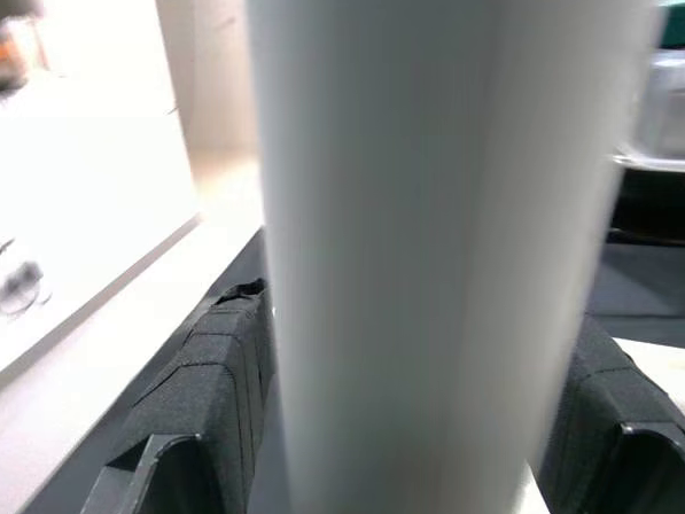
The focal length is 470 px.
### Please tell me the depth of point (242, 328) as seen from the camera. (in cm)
7.7 centimeters.

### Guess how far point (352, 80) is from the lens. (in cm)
It's roughly 4.9 centimeters from the lens.

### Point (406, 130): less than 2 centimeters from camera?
nope

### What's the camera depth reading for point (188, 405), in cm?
Looks like 6.4 centimeters.

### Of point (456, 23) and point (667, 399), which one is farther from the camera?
I'd go with point (667, 399).

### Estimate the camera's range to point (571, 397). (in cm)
It's roughly 6.9 centimeters from the lens.

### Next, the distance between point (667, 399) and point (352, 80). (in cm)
Best guess: 6.2 centimeters.

